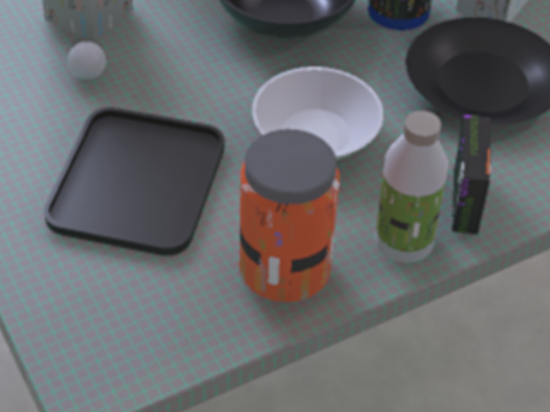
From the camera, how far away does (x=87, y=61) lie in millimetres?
1240

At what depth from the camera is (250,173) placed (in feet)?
3.24

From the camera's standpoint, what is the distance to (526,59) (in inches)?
51.04

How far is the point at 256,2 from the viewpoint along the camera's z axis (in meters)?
1.36

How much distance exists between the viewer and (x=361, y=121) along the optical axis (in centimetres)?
122.1

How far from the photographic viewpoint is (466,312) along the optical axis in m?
2.04

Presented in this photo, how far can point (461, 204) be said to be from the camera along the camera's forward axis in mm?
1113
